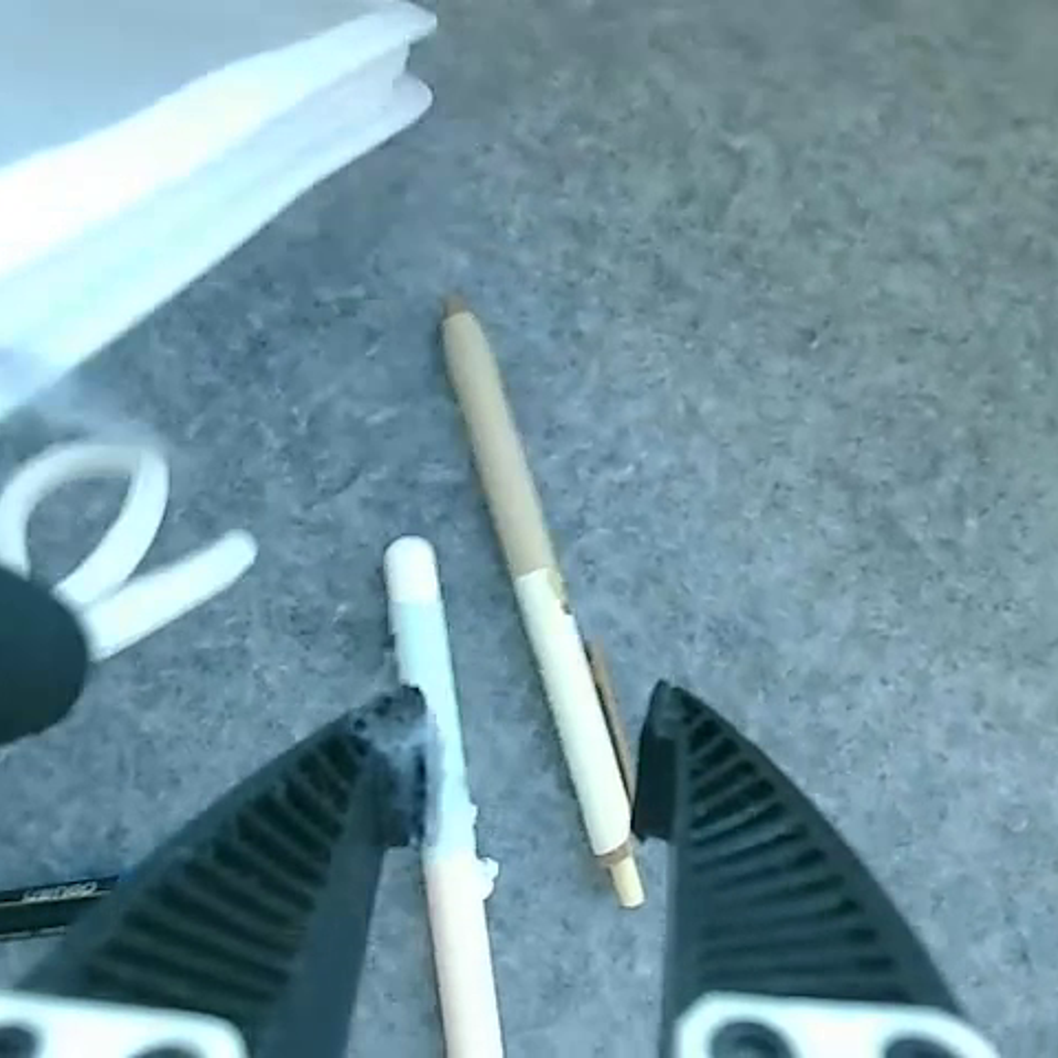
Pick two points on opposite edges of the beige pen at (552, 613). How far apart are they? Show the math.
Actual size ≈ 14.2 cm
Opposite edges: (460, 308), (640, 905)
Apparent size = √((640 - 460)² + (905 - 308)²) = 624 px
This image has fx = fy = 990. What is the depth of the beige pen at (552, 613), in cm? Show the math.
Distance from the camera = focal length × actual size / apparent size = 990 × 14.2 / 624 = 22.5 cm
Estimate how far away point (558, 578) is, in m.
0.228
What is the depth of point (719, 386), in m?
0.241
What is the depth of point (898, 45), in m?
0.252
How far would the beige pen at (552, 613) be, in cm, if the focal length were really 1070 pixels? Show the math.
Distance from the camera = focal length × actual size / apparent size = 1070 × 14.2 / 624 = 24.3 cm
